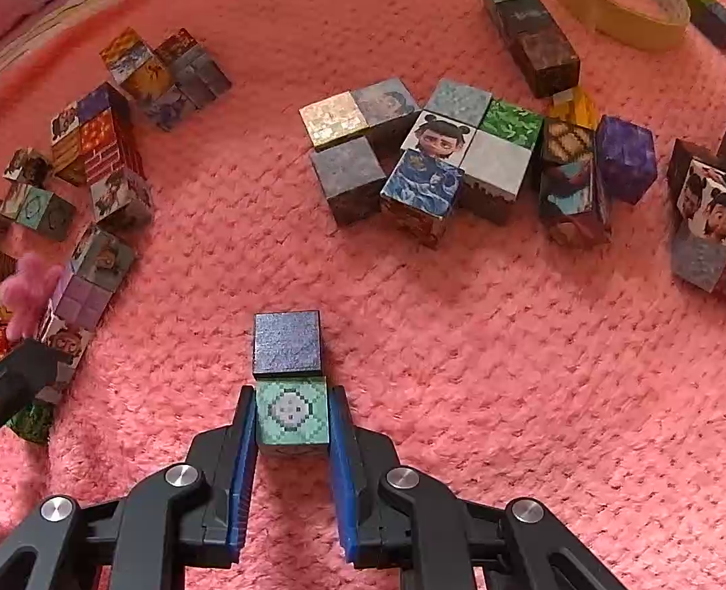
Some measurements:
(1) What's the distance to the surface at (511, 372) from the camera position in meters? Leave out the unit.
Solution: 0.123
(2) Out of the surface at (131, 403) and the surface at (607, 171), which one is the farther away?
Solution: surface at (131, 403)
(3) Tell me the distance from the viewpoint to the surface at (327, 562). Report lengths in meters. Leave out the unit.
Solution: 0.115
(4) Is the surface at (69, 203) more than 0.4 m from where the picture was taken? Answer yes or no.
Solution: No
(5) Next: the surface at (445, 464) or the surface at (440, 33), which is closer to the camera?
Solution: surface at (445, 464)
